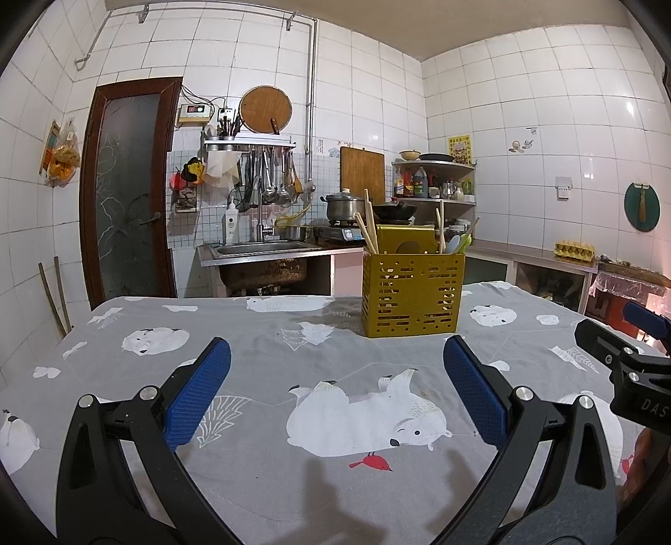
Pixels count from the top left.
### how far away is the spot at pixel (181, 167) from the yellow utensil holder @ (413, 294)
1.51 m

### how far away is the spot at pixel (430, 137) from the spot at pixel (335, 455)
2.71 m

### how far away is the spot at pixel (163, 232) from the spot at pixel (229, 129)
0.73 m

### how far away is the spot at pixel (136, 188) from the spot at pixel (436, 122)
2.58 m

### What's the camera depth reading for the yellow utensil holder @ (413, 294)?
0.37 m

### Say which is more distant from the camera: the spot at pixel (430, 137) or the spot at pixel (229, 129).
The spot at pixel (430, 137)

### Please report the distance between the lens and the spot at pixel (163, 232).
1.29 m

### I'm trying to figure out how much farther back the spot at pixel (436, 122) is than the spot at pixel (136, 188). Any idea?
0.99 m

